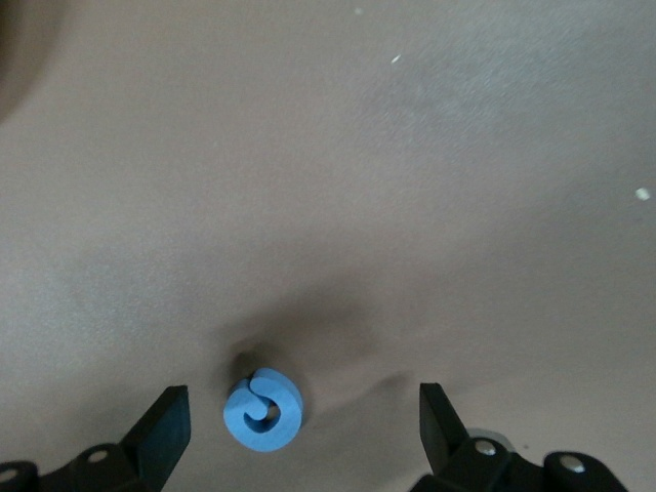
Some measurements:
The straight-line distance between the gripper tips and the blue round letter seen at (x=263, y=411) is 1.8 centimeters.
